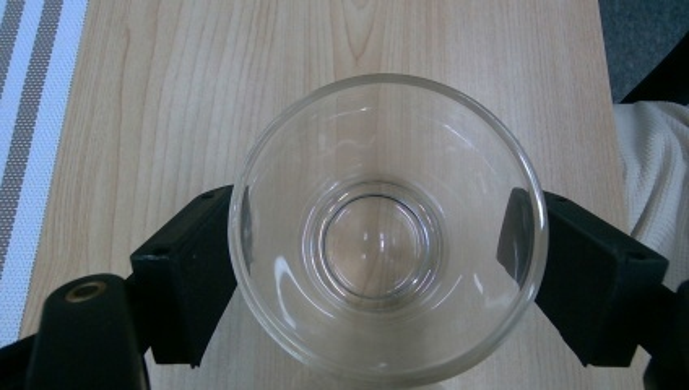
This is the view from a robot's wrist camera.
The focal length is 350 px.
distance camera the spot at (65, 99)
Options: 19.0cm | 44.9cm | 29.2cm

19.0cm

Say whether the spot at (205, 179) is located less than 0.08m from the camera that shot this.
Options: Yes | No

No

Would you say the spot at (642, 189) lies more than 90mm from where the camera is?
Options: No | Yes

Yes

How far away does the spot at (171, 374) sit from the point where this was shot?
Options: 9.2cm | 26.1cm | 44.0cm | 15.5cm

15.5cm

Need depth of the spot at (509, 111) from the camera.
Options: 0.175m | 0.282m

0.175m

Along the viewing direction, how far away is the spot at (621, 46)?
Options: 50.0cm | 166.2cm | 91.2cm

91.2cm

